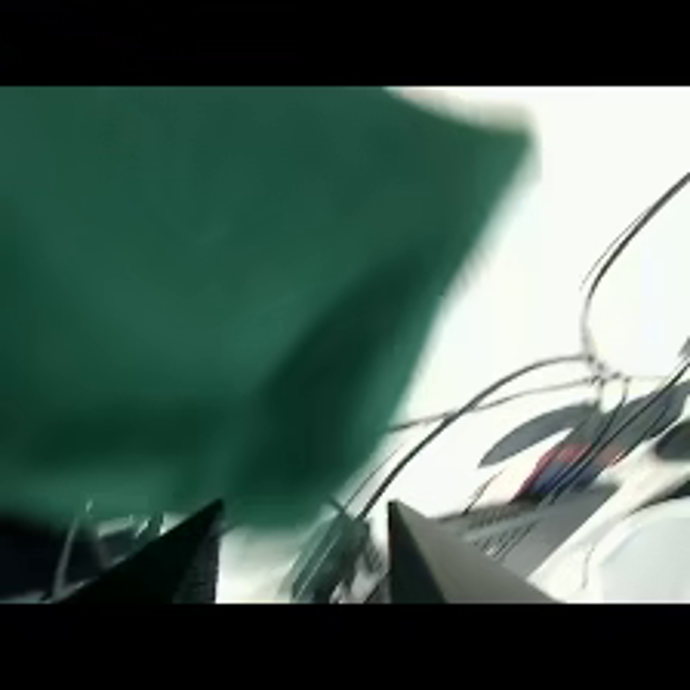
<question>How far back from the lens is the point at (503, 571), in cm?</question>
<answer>Its depth is about 14.7 centimeters.</answer>
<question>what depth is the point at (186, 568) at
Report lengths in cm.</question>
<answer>15.0 centimeters.</answer>
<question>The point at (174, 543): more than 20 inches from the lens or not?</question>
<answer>no</answer>
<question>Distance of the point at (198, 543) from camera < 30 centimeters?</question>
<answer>yes</answer>
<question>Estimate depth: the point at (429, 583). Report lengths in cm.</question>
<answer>Depth: 15.3 centimeters.</answer>
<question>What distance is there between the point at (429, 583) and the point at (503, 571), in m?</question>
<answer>Best guess: 0.016 meters.</answer>
